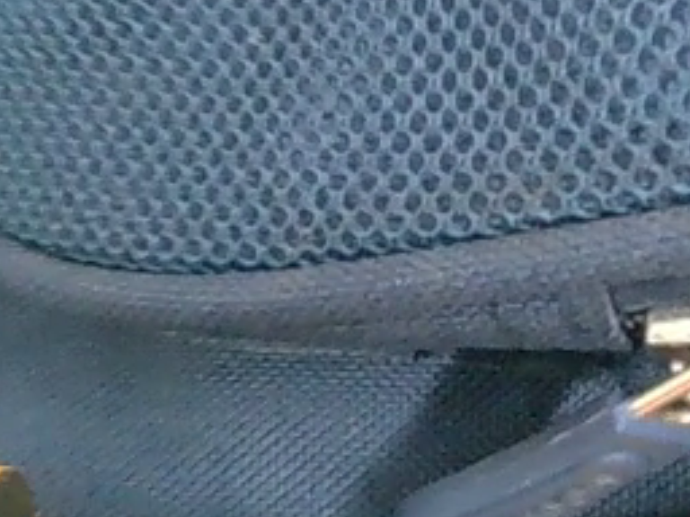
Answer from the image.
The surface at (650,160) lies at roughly 0.075 m from the camera.
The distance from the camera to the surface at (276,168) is 0.092 m.
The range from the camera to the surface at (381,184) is 0.086 m.
